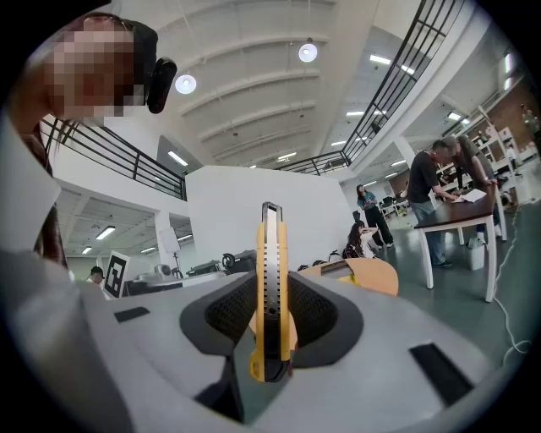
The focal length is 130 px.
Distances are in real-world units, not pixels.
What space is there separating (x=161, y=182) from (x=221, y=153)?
442.7 cm

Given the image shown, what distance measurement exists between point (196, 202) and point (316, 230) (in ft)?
11.31

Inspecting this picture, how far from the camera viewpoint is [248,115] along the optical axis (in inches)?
197.33

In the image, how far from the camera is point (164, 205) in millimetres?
2578

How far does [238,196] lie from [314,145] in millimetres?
6541

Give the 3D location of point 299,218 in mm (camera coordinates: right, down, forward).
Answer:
(650, 135, 3040)

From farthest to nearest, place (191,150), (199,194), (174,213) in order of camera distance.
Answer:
(191,150) → (199,194) → (174,213)

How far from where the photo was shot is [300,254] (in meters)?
2.85

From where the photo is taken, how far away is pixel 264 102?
4.57 m

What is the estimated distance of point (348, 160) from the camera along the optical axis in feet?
16.50

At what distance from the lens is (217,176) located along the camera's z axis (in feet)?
11.63

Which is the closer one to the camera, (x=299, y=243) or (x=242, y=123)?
(x=299, y=243)

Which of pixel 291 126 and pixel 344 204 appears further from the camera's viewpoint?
pixel 291 126

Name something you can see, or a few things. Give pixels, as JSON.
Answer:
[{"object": "knife", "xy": [270, 280]}]

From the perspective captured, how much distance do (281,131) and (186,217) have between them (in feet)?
20.54

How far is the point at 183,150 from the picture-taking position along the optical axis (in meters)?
4.30

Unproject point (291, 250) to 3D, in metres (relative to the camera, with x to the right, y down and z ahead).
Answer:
(0.430, 0.880, 2.891)

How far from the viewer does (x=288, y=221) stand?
304.4cm
